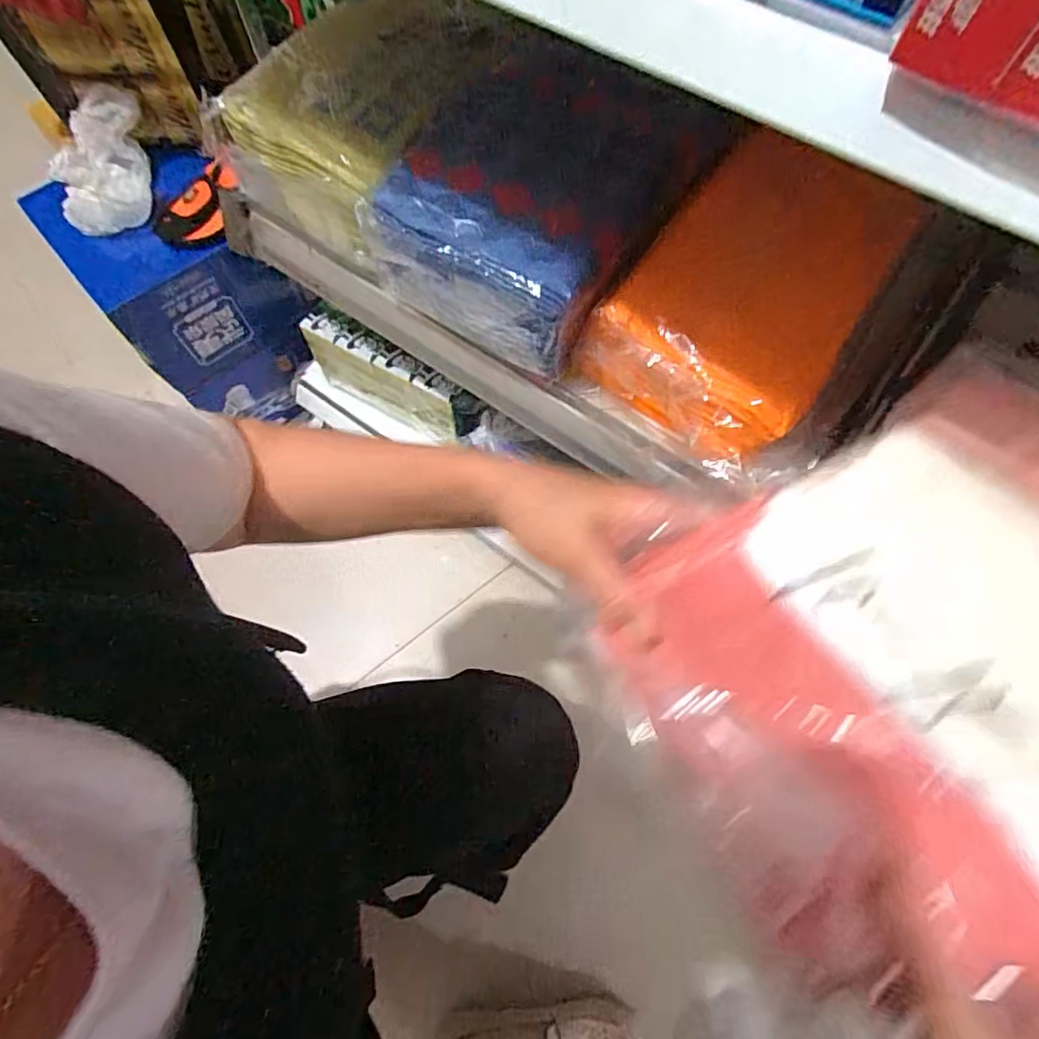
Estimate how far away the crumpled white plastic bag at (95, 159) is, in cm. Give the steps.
Edge pixels: (85, 85), (111, 236)
Real size ≈ 18.6 cm
Apparent size = √((111 - 85)² + (236 - 85)²) = 153 px
Focal length ≈ 570 px
Depth = focal length · real size / apparent size = 570 · 18.6 / 153 = 69.3 cm
